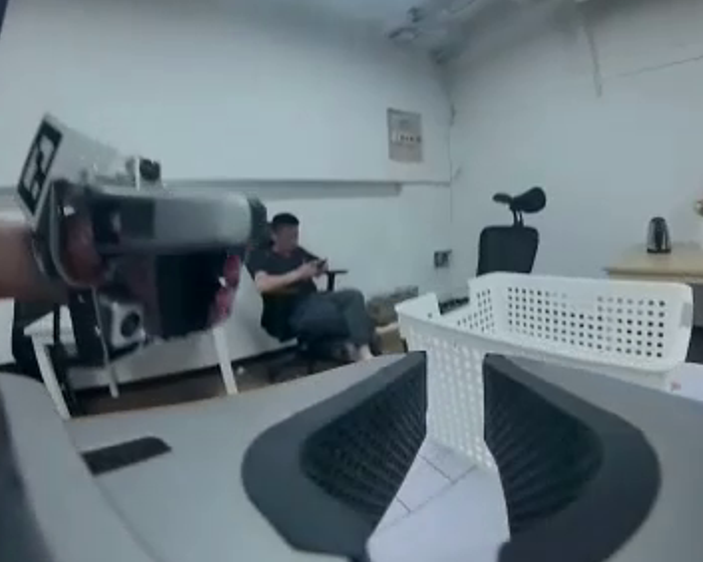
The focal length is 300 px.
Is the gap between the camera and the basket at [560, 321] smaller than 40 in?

Yes.

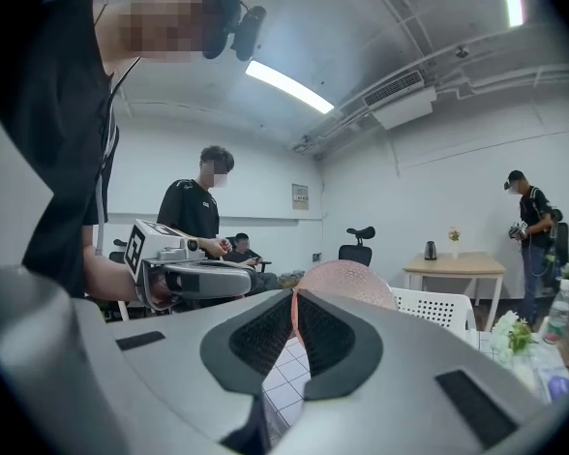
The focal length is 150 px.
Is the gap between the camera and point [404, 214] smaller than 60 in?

No.

